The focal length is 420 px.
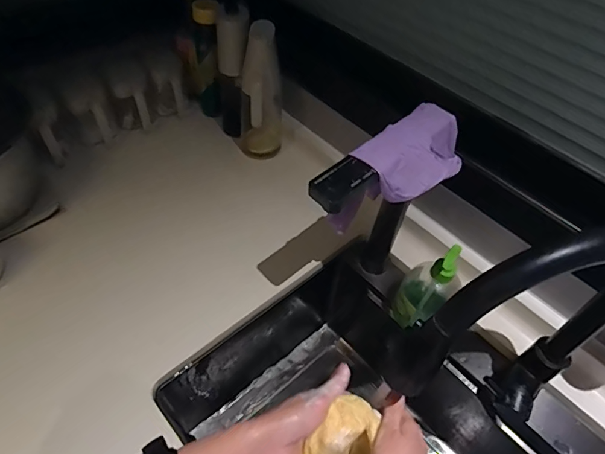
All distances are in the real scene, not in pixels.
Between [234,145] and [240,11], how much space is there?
258 mm

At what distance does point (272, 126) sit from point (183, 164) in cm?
20.0

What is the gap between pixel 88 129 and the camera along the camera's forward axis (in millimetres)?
822

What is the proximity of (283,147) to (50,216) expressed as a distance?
441 mm

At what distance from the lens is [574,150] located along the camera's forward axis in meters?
0.597

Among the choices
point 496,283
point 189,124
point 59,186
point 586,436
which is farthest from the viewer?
point 189,124

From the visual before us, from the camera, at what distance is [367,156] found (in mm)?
459

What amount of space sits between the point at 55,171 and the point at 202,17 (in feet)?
1.315

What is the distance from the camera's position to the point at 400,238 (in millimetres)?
692

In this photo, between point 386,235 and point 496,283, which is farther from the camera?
point 386,235

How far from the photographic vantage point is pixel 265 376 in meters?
0.799

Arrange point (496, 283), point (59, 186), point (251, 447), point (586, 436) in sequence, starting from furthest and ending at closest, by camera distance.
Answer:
point (59, 186) → point (586, 436) → point (251, 447) → point (496, 283)

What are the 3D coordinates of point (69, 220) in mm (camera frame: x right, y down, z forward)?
(-400, -11, 722)

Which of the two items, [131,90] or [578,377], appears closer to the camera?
[578,377]

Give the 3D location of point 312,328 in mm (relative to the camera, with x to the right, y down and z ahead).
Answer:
(21, 209, 866)

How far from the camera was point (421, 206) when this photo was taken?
2.396ft

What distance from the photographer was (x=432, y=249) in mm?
686

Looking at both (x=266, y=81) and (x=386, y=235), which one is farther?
(x=266, y=81)

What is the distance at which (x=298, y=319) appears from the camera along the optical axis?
809mm

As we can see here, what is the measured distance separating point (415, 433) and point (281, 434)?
149mm

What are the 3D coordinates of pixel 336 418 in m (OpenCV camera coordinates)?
(0.036, 0.205, 0.453)

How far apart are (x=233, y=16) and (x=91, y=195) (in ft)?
1.358

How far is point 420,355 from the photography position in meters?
0.393
